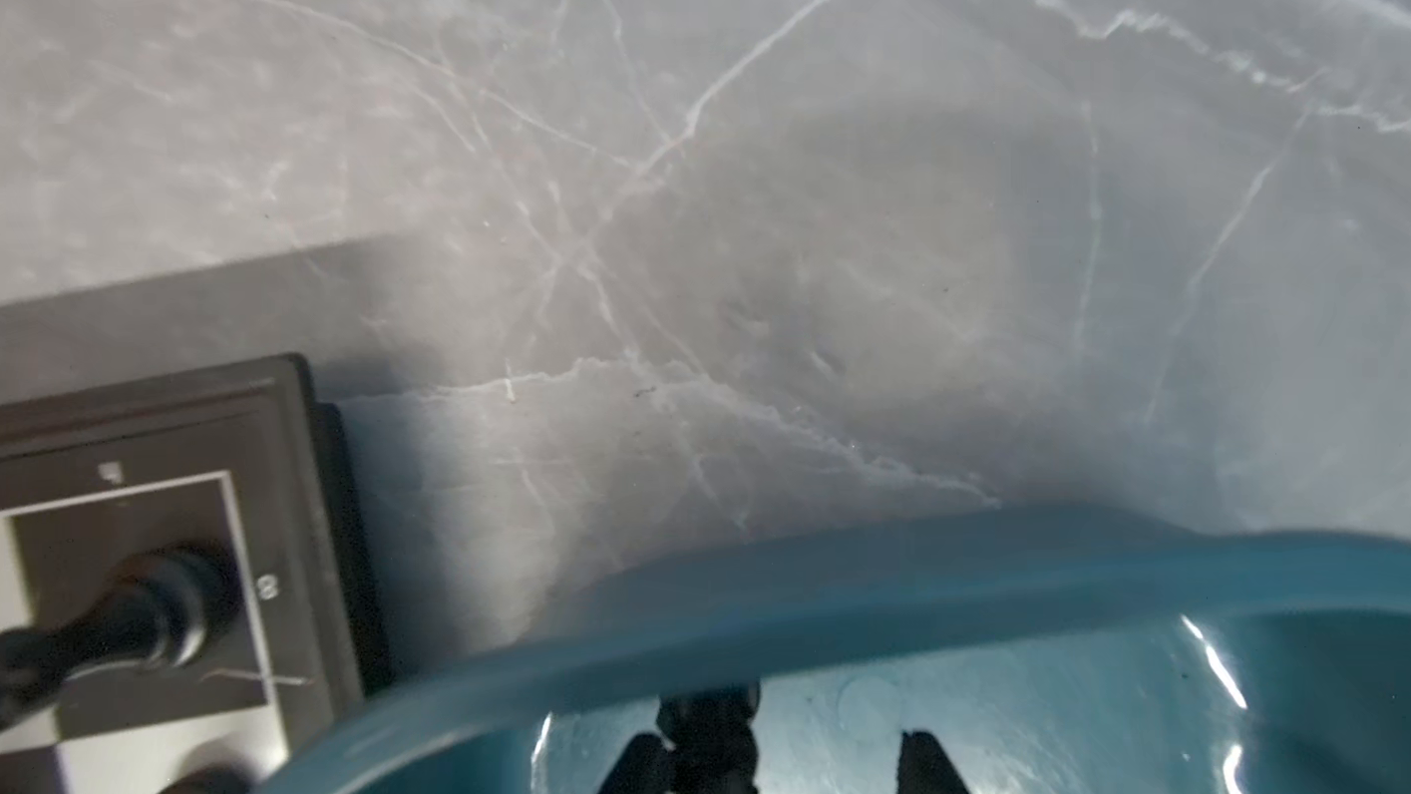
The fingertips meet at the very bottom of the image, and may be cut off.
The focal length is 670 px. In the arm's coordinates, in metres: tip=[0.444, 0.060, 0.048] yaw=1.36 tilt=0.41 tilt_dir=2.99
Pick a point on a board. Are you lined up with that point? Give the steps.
Board: at (2, 505)
Going straight down, the gripper lands at: (774, 741)
Gap right in the picture ≈ -0.121 m
Gap up in the picture ≈ 0.032 m
Picture right, in the arm's axes = (cos(yaw), sin(yaw)) = (cos(1.36), sin(1.36)) = (0.209, 0.978)
Picture up, in the arm's axes = (-sin(yaw), cos(yaw)) = (-0.978, 0.209)
Move = gap right * picture right + gap up * picture up = -0.121 * (0.209, 0.978) + 0.032 * (-0.978, 0.209) = (-0.057, -0.112) m
New position = tip + move = (0.444, 0.060) + (-0.057, -0.112) = (0.387, -0.052) m
Length of the move = sqrt((-0.057)^2 + (-0.112)^2) = 0.126 m
Lined up (within 0.02 m)? 0.126 >= 0.02, so no
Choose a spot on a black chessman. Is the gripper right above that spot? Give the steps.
Black chessman: at (162, 612)
Going straight down, the gripper lands at: (774, 741)
Gap right in the picture ≈ -0.089 m
Gap up in the picture ≈ 0.019 m
Picture right, in the arm's axes = (cos(yaw), sin(yaw)) = (cos(1.36), sin(1.36)) = (0.209, 0.978)
Picture up, in the arm's axes = (-sin(yaw), cos(yaw)) = (-0.978, 0.209)
Move = gap right * picture right + gap up * picture up = -0.089 * (0.209, 0.978) + 0.019 * (-0.978, 0.209) = (-0.037, -0.083) m
New position = tip + move = (0.444, 0.060) + (-0.037, -0.083) = (0.407, -0.023) m
Length of the move = sqrt((-0.037)^2 + (-0.083)^2) = 0.091 m
Lined up (within 0.02 m)? 0.091 >= 0.02, so no
